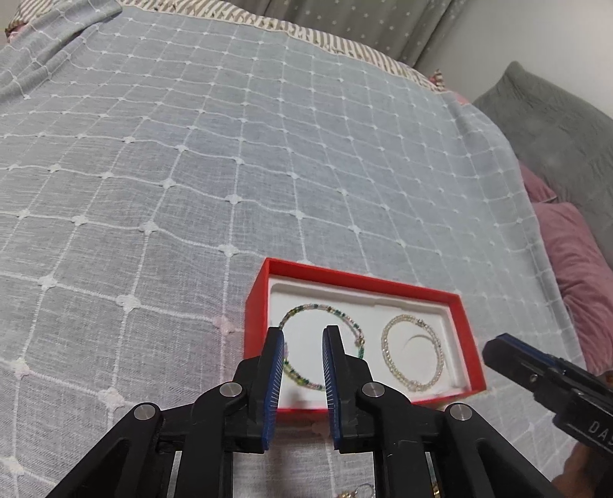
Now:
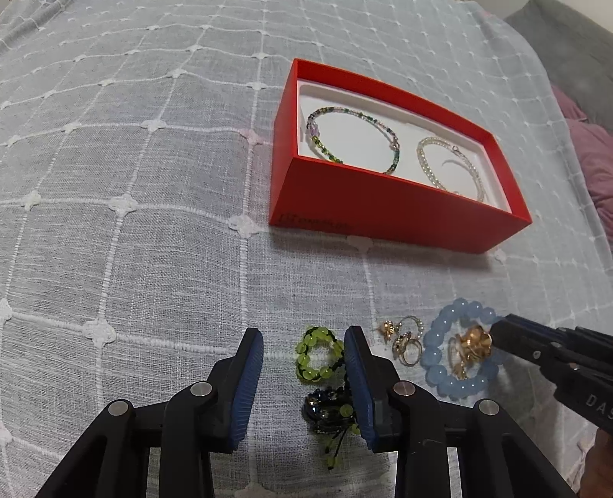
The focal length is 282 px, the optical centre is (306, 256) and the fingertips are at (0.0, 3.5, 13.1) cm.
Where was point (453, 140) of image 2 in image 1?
[419, 310]
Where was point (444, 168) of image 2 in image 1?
[407, 348]
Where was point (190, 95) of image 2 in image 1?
[163, 265]
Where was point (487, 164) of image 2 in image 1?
[450, 326]
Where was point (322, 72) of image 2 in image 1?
[294, 269]
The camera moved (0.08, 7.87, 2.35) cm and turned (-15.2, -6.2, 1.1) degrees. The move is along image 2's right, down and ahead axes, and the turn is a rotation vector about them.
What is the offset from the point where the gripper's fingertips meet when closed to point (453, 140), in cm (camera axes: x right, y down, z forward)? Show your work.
Same point in image 1: (419, 310)
Lens distortion: too large to triangulate
Depth ≈ 19.0 cm
Right of the camera ≈ 11.7 cm
Down from the camera ≈ -9.3 cm
From the fingertips = (right, down, depth) − fingertips = (11.7, -9.3, 19.0) − (0.0, 3.5, 13.1) = (11.7, -12.8, 5.9) cm
Between the fingers? no
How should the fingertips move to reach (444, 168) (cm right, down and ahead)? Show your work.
Same point in image 1: (407, 348)
Lens distortion: too large to triangulate
Depth ≈ 17.5 cm
Right of the camera ≈ 9.8 cm
Down from the camera ≈ -6.3 cm
From the fingertips = (right, down, depth) − fingertips = (9.8, -6.3, 17.5) − (0.0, 3.5, 13.1) = (9.8, -9.8, 4.4) cm
Between the fingers? no
